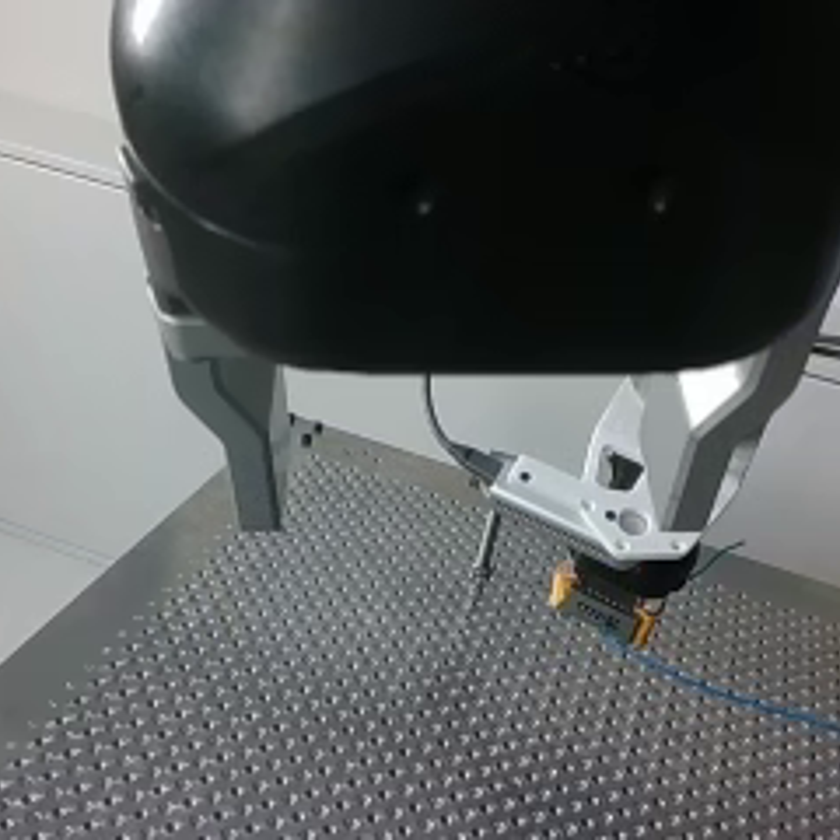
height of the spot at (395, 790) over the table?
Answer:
About 0 mm.
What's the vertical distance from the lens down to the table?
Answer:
About 498 mm.
